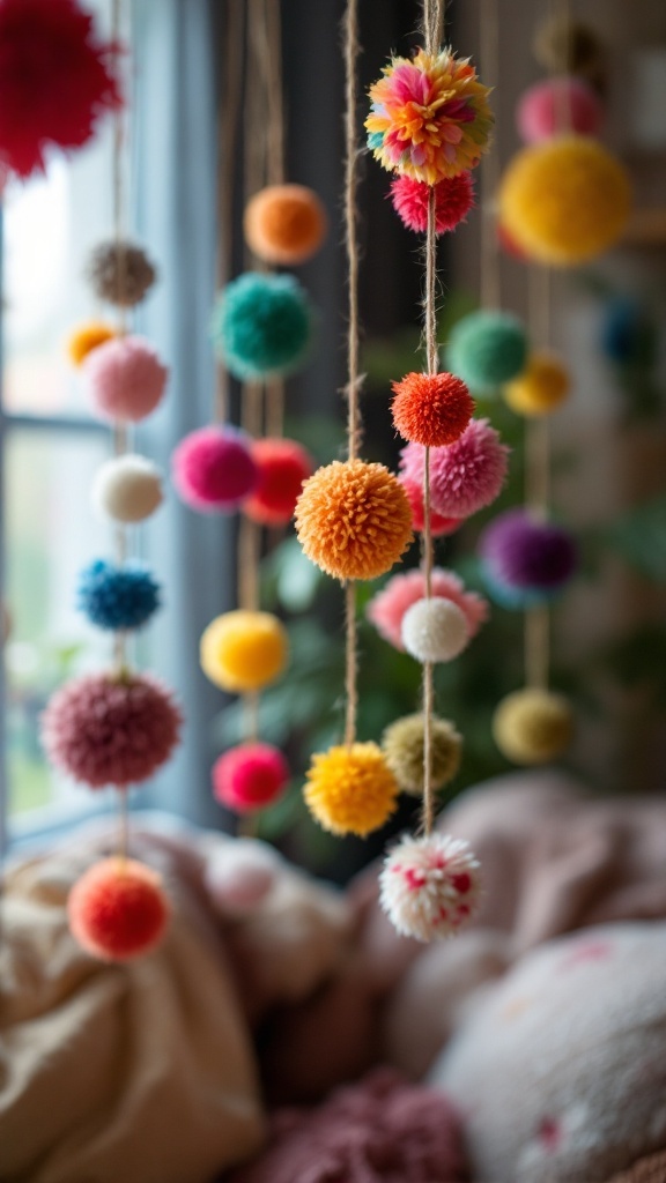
(1) How far from the white pom-pom seen at (429,886) is the blue pom-pom seen at (264,326)?
Solution: 12.2 inches
(2) Does the blue pom-pom seen at (264,326) measure wider than 4 inches across? Answer yes or no.
Solution: No
(3) Is the white pom-pom seen at (429,886)'s width under 2.7 inches? Answer yes or no.
Solution: Yes
(4) Depth-wise, the yellow pom-pom seen at (564,200) or the orange pom-pom seen at (353,520): which comes first?
Solution: The orange pom-pom
(5) Which of the white pom-pom seen at (429,886) and the blue pom-pom seen at (264,326) is at the greater distance from the camera?
Solution: The blue pom-pom
(6) Can you estimate how wide the orange pom-pom seen at (353,520) actually is?
Solution: 2.0 inches
